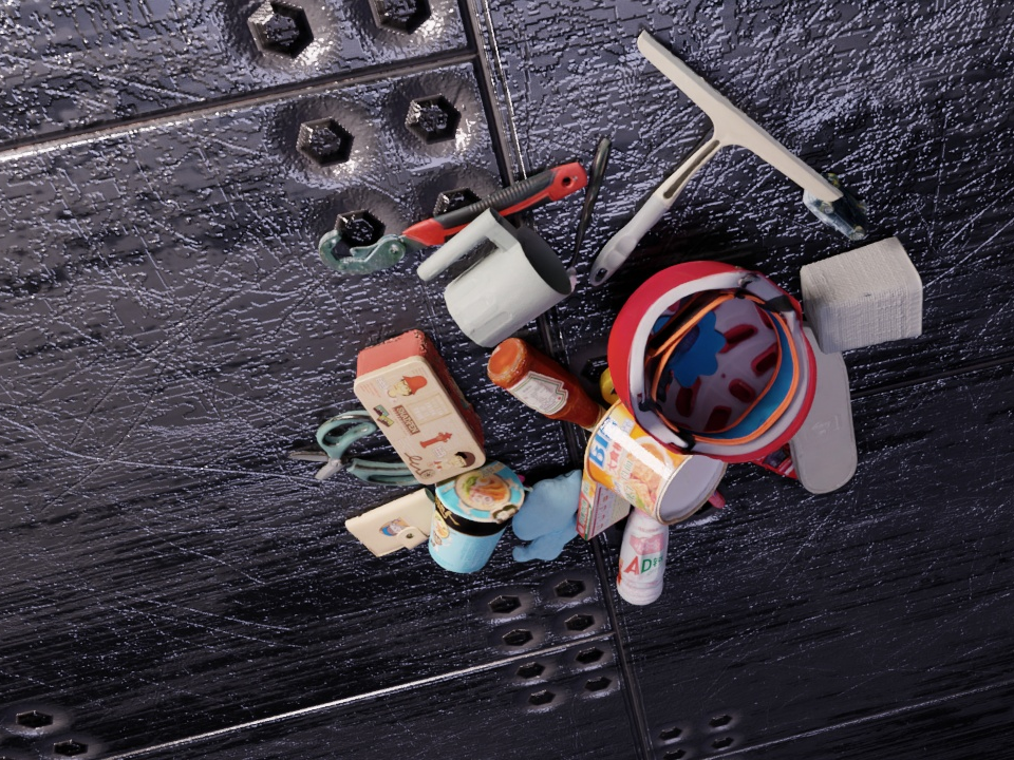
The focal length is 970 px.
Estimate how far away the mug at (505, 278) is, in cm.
96.9
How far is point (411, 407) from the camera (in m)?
1.041
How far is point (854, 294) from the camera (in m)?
1.046
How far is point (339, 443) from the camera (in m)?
1.122
